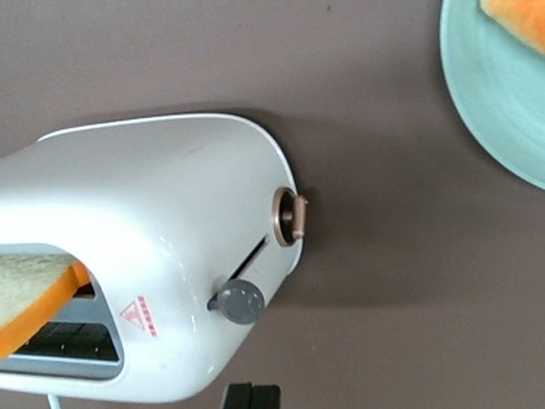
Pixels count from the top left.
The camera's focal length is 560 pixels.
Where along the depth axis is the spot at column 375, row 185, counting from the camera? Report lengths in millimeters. 382 millimeters.
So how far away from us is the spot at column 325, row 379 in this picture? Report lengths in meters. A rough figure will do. 0.47 meters.
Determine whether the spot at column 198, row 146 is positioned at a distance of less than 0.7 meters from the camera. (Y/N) Y.
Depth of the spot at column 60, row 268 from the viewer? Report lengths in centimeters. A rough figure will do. 30 centimeters.
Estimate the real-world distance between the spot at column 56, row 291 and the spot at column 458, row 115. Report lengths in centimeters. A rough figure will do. 25 centimeters.
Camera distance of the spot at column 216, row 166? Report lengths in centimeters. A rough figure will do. 32 centimeters.
